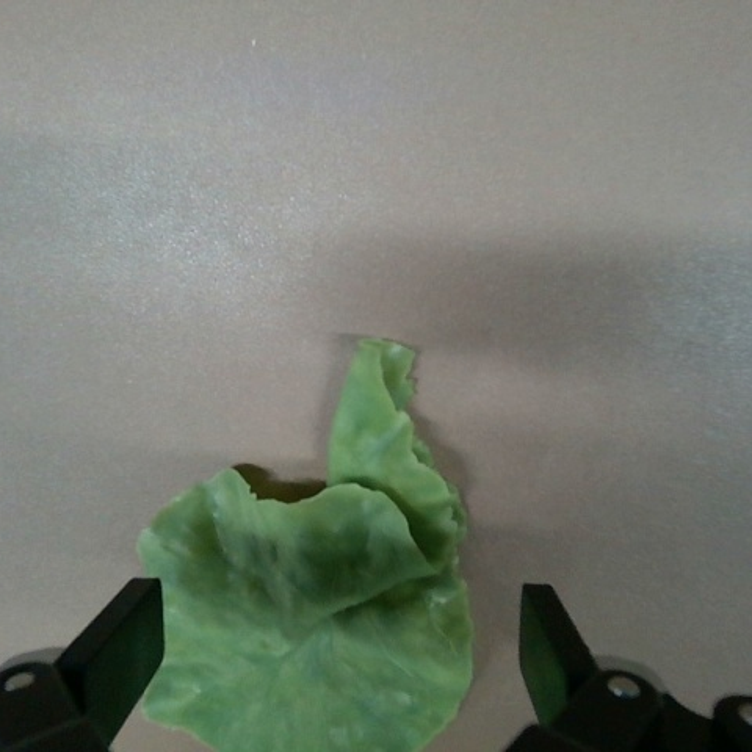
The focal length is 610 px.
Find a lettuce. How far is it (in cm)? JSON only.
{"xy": [318, 627], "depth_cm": 18.1}
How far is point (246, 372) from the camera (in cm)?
17.5
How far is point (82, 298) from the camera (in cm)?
17.4
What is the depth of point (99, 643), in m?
0.118
